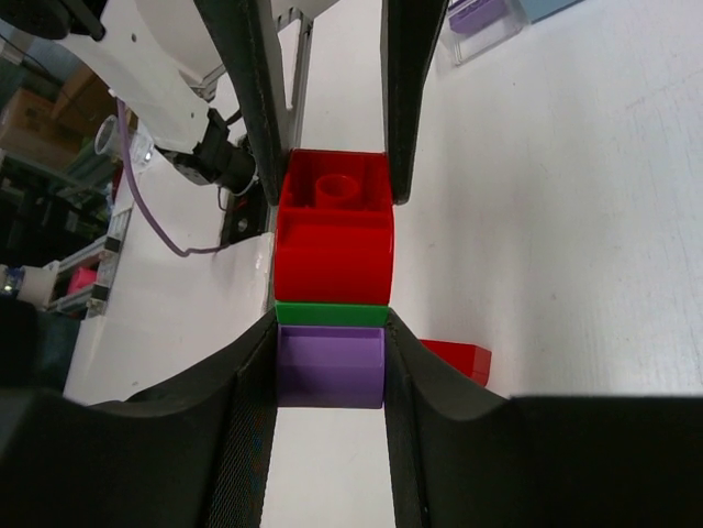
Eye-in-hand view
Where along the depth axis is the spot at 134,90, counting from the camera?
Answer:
approx. 0.410 meters
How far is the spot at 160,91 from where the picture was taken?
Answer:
approx. 0.424 meters
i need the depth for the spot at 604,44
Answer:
approx. 0.362 meters
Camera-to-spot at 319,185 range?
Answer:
approx. 0.129 meters
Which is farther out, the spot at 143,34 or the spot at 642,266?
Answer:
the spot at 143,34
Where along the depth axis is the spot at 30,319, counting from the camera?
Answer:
approx. 0.960 meters
